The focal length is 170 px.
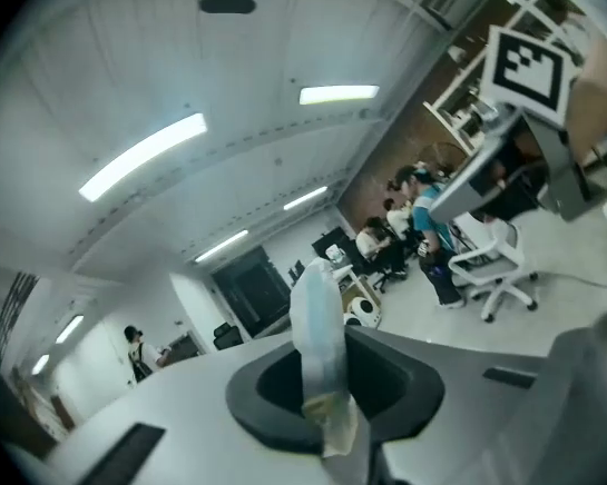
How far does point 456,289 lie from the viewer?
1011 mm

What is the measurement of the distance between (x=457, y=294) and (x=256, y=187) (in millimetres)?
3347

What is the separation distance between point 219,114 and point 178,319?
2987mm

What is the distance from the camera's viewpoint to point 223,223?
348.0 cm

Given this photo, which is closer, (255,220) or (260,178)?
(260,178)

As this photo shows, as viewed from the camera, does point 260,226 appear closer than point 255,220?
No

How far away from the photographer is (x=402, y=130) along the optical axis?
2.563m

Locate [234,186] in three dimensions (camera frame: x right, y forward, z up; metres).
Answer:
(-1.174, 2.692, 0.935)

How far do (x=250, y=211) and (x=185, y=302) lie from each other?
225.1 centimetres

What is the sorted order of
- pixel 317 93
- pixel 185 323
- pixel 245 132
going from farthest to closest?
pixel 185 323
pixel 245 132
pixel 317 93

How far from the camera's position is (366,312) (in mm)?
1744

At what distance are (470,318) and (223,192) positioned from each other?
346.3 centimetres

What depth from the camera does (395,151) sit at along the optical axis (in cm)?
293.9

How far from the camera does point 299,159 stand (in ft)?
9.996

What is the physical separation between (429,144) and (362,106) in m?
1.402

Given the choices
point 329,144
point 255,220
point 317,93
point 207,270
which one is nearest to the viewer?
point 317,93

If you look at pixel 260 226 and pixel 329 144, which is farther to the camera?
pixel 260 226

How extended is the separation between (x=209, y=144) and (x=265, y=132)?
743mm

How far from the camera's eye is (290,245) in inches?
202.05

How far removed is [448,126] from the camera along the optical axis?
4.780ft

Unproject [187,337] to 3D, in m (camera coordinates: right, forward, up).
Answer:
(-1.852, 2.220, -1.476)

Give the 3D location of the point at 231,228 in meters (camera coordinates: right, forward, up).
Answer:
(-1.634, 3.693, 0.308)

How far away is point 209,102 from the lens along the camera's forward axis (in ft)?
4.174
